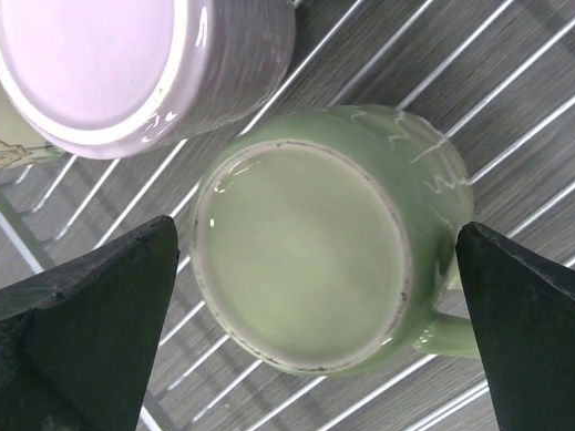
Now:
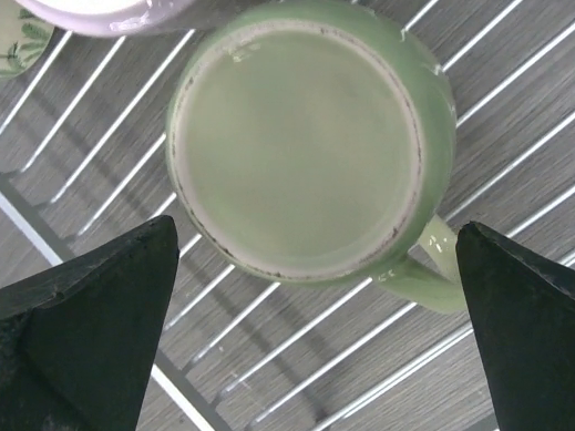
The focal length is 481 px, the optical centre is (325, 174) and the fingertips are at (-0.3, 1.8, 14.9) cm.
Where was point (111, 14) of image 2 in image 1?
[106, 145]
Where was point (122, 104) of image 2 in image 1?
[145, 178]
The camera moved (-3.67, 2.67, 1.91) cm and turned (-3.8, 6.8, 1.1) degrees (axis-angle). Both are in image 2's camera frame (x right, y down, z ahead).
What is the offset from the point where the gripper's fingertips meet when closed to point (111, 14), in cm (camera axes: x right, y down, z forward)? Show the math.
Match in image 1: (106, 145)
Lens distortion: small
Corrected for the turn = (106, 145) rotated by (3.8, -6.8, -1.1) degrees = (30, 115)
Disparity in y = 115 − 14 = 101 px
Pixels from centre = 115 − 174 = -59 px
Depth = (focal length × move down − pixels from centre × move ahead) / disparity = (481 × 2.67 − (-59) × 1.91) / 101 = (1284.27 − (-112.69)) / 101 = 1396.96 / 101 = 13.8 cm
Right of the camera = (x − centre x) × depth / focal length = (111 − 325) × 13.8 / 481 = -6.1 cm
Down from the camera = (y − centre y) × depth / focal length = (14 − 174) × 13.8 / 481 = -4.6 cm
From the fingertips = (right, down, depth) − fingertips = (-6.1, -4.6, 13.8) − (-0.3, 1.8, 14.9) = (-5.8, -6.4, -1.1) cm
Would the fingertips close on that exact spot? no
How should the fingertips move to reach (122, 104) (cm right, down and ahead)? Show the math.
Match in image 1: (145, 178)
Lens distortion: small
Corrected for the turn = (145, 178) rotated by (3.8, -6.8, -1.1) degrees = (76, 150)
Disparity in x = 76 − 122 = -46 px
Pixels from centre = 76 − 325 = -249 px
Depth = (focal length × move right − pixels from centre × move ahead) / disparity = (481 × (-3.67) − (-249) × 1.91) / (-46) = (-1765.27 − (-475.59)) / (-46) = -1289.68 / (-46) = 28.0 cm
Right of the camera = (x − centre x) × depth / focal length = (122 − 325) × 28.0 / 481 = -11.8 cm
Down from the camera = (y − centre y) × depth / focal length = (104 − 174) × 28.0 / 481 = -4.1 cm
From the fingertips = (right, down, depth) − fingertips = (-11.8, -4.1, 28.0) − (-0.3, 1.8, 14.9) = (-11.5, -5.9, 13.1) cm
Would the fingertips close on that exact spot? no
